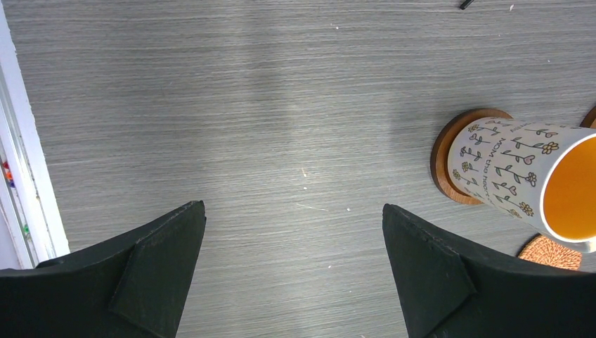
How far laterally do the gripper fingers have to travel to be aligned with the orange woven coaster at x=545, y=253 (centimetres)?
Right 32.4 centimeters
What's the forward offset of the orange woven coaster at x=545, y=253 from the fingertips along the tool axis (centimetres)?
8.7 centimeters
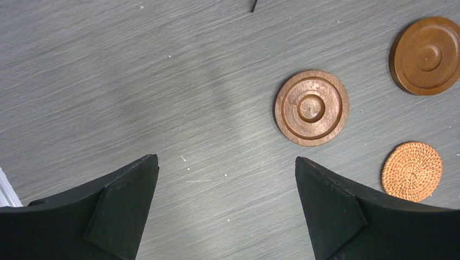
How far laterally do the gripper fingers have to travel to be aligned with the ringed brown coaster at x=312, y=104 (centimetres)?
Right 12.1 centimeters
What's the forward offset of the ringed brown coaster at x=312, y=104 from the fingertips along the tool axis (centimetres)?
16.3 centimeters
